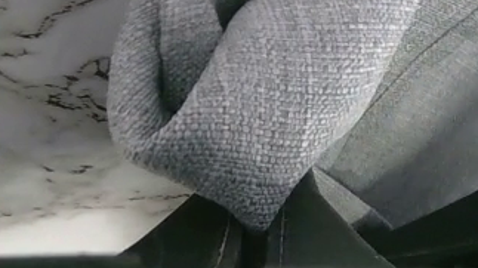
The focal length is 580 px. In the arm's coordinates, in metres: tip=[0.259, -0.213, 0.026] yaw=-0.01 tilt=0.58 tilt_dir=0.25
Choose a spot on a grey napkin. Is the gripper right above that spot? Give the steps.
Grey napkin: at (385, 25)
Where the gripper would land: (239, 122)
Gap right in the picture ≈ 0.012 m
Gap up in the picture ≈ 0.051 m
Picture right, in the arm's axes = (cos(yaw), sin(yaw)) = (cos(-0.01), sin(-0.01)) = (1.000, -0.010)
Picture up, in the arm's axes = (-sin(yaw), cos(yaw)) = (0.010, 1.000)
Move = gap right × picture right + gap up × picture up = 0.012 × (1.000, -0.010) + 0.051 × (0.010, 1.000) = (0.013, 0.051) m
New position = tip + move = (0.259, -0.213) + (0.013, 0.051) = (0.272, -0.162) m
Length of the move = √(0.013² + 0.051²) = 0.053 m
Lined up (within 0.02 m)? 0.053 ≥ 0.02, so no
